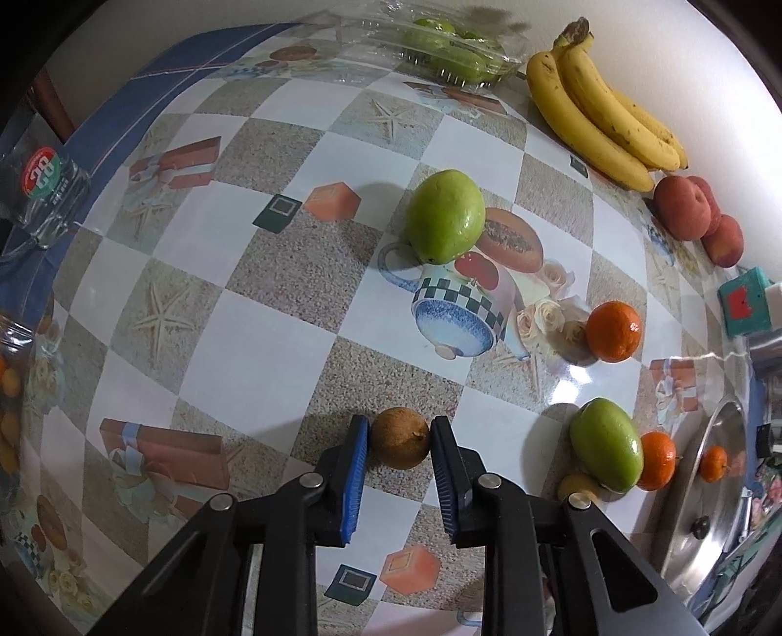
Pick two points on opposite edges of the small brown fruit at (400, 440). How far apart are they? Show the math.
True size ≈ 2.7 cm
Endpoints: (400, 406), (400, 470)
Apparent size = 470 - 406 = 64 px
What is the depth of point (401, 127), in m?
0.17
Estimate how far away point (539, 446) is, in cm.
14.4
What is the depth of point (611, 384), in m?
0.16
